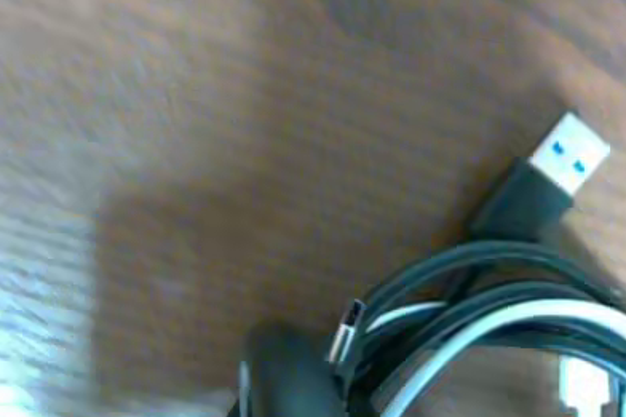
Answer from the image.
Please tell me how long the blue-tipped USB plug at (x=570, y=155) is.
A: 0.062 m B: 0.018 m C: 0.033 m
C
